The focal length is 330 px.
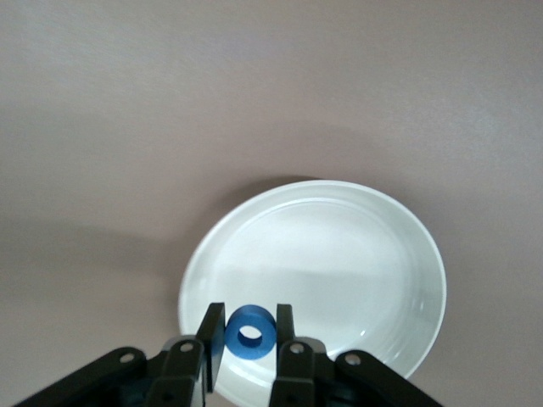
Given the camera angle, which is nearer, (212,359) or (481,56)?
(212,359)

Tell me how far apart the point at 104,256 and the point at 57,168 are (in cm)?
7.2

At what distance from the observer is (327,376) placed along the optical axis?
108 millimetres

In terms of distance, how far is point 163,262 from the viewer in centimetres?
25.2

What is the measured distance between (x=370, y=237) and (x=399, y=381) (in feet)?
0.52

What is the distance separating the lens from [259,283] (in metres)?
0.25

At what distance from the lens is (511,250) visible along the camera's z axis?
270 millimetres

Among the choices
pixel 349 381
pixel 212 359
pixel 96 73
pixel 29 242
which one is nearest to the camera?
pixel 349 381

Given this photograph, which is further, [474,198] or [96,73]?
[474,198]

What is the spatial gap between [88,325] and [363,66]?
288 mm

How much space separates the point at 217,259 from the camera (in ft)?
0.79

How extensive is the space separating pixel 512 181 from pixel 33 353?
40.7cm

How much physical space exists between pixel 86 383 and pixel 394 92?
239 millimetres

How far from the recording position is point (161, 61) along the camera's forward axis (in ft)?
0.72

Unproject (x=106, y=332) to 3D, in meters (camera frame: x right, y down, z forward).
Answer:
(-0.136, 0.104, 0.264)

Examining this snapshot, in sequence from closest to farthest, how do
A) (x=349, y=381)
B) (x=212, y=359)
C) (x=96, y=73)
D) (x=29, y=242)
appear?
(x=349, y=381)
(x=212, y=359)
(x=96, y=73)
(x=29, y=242)

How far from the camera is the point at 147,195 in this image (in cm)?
24.0

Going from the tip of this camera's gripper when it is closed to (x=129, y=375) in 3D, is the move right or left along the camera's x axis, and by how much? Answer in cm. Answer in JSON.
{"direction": "left", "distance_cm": 3.5}

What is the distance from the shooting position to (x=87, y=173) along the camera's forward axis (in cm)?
23.3

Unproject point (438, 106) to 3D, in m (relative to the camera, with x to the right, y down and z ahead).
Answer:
(0.120, -0.072, 0.238)

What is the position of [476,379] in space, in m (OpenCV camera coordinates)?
(0.187, 0.161, 0.299)

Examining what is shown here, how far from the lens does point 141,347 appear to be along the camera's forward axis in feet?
0.88

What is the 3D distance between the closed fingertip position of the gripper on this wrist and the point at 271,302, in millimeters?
98

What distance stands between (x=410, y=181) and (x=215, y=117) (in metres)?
0.15

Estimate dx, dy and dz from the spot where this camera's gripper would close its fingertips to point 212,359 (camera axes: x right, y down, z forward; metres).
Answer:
(-0.013, 0.001, -0.037)

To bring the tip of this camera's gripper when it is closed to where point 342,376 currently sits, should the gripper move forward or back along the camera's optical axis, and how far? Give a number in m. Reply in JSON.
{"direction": "back", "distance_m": 0.059}

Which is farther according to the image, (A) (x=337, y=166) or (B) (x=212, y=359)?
(A) (x=337, y=166)
